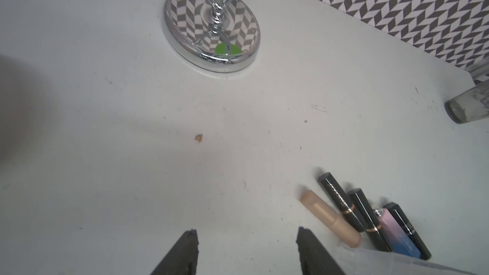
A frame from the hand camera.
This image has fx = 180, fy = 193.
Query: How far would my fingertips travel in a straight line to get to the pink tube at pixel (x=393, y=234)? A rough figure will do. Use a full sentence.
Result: From the fingertips, the distance to the pink tube at pixel (x=393, y=234) comes to 28 cm.
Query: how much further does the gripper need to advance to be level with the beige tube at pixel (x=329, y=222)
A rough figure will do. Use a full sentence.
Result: The gripper's remaining advance to be level with the beige tube at pixel (x=329, y=222) is 10 cm.
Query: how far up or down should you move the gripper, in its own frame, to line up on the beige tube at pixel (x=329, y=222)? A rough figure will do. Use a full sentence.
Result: The TCP, moving up or down in the end effector's frame to center on the beige tube at pixel (x=329, y=222), needs to go 12 cm down.
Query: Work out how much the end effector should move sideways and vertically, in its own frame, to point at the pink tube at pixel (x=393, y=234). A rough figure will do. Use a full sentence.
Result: Aligning the claw with the pink tube at pixel (x=393, y=234) in the gripper's own frame takes 21 cm right and 15 cm down.
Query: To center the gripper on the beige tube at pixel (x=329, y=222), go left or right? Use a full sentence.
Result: With respect to the fingers, the beige tube at pixel (x=329, y=222) is located on the right.
